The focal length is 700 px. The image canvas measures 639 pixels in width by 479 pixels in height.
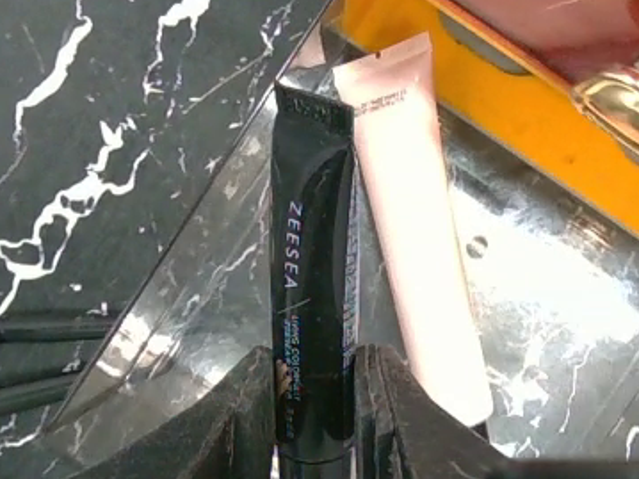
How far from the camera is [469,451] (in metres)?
0.08

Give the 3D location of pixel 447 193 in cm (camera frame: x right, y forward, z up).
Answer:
(4.1, 22.4, 1.5)

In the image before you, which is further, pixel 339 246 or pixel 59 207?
pixel 59 207

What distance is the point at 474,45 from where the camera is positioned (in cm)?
24.1

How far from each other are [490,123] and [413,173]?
4.1 centimetres

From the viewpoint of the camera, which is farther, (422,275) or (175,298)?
(175,298)

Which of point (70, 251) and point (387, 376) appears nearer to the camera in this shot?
point (387, 376)

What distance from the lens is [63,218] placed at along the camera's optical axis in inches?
12.73

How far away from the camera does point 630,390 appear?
318mm

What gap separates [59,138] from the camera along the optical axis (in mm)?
324

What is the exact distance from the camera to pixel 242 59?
324 mm

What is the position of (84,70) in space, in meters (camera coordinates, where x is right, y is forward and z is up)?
(-0.106, 0.325, 0.076)

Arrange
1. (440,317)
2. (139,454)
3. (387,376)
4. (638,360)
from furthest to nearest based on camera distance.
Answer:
(638,360) → (440,317) → (387,376) → (139,454)

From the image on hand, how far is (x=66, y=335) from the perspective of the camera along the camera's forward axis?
0.31 metres

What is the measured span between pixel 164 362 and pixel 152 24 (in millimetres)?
153

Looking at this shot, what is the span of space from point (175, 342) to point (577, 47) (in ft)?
0.74

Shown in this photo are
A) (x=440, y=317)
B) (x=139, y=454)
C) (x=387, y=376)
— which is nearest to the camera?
(x=139, y=454)

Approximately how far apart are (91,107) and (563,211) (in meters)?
0.22

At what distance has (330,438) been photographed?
139 mm

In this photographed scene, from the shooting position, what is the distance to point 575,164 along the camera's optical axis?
0.792ft

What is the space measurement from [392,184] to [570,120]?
71mm

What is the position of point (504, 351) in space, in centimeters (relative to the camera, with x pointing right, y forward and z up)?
(8.6, 31.9, -5.2)

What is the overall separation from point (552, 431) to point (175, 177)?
0.690 feet
